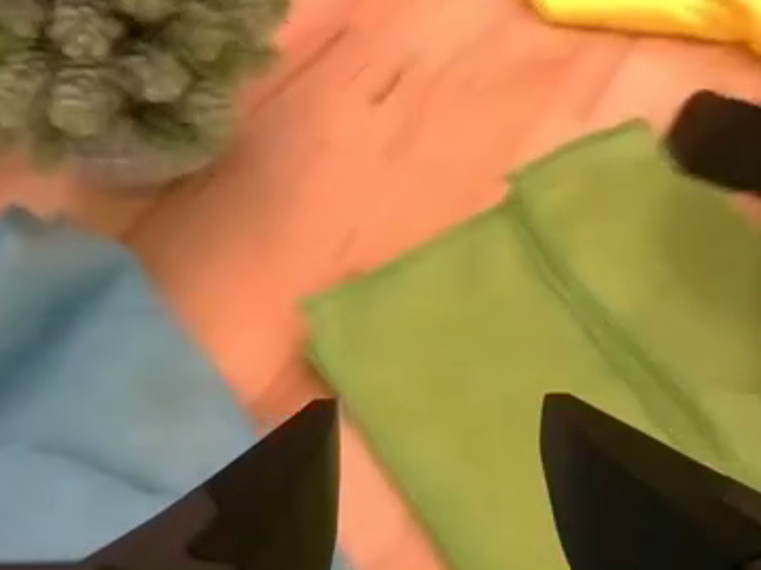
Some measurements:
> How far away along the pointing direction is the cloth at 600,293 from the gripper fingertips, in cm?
18.4
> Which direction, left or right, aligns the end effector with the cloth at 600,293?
right
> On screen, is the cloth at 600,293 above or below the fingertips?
above
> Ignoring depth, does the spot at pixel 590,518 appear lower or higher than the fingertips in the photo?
lower
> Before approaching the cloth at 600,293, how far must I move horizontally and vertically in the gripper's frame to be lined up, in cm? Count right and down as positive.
(8.8, 4.0)
